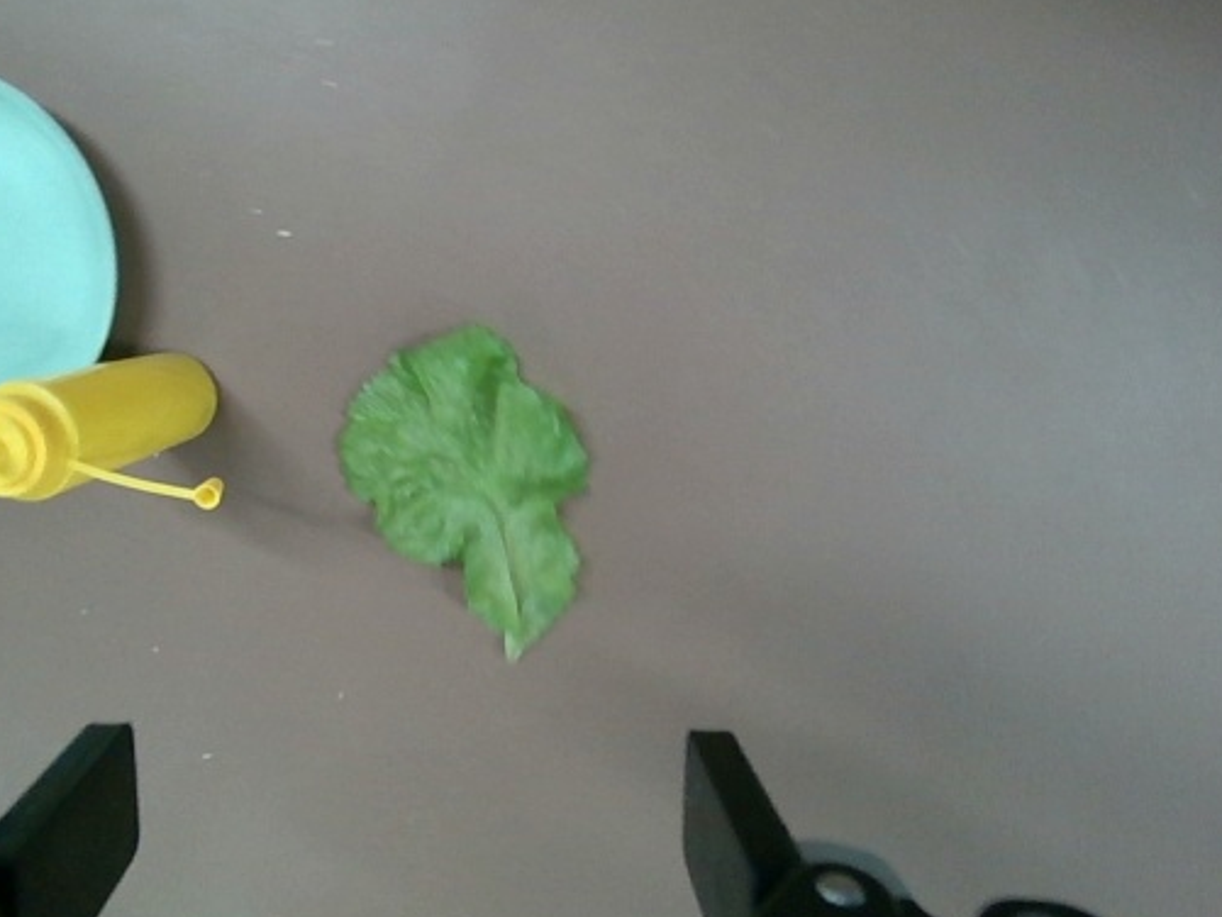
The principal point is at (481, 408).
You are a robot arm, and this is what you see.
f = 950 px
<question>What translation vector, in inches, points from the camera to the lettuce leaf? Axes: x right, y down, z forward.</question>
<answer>-0.4, 0.9, 18.7</answer>
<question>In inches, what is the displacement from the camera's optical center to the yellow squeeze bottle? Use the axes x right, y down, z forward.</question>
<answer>-6.4, 0.4, 13.8</answer>
